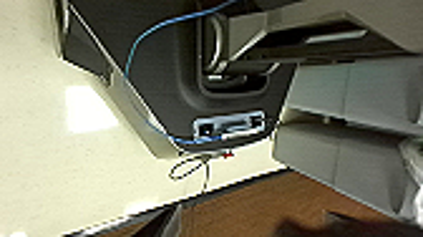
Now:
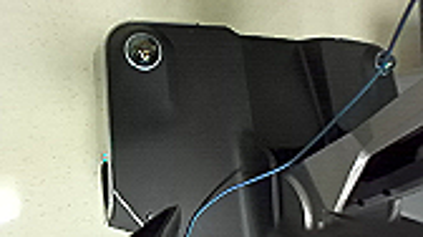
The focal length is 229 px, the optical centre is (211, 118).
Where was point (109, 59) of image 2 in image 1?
out of view
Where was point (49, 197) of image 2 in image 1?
out of view
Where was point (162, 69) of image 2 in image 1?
out of view
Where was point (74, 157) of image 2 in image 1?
[17, 21]
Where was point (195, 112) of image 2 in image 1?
out of view
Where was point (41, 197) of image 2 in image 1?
out of view
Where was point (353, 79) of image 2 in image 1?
out of view
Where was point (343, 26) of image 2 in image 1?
out of view
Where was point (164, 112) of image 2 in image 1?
out of view
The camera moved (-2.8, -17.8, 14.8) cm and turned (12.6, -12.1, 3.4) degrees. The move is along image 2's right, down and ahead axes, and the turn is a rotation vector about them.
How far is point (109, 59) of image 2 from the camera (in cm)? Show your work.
Match in image 1: out of view, so can't triangulate
Depth by eye: about 33.0 cm
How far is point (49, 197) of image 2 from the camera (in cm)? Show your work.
Match in image 1: out of view, so can't triangulate
Depth by eye: about 54.9 cm
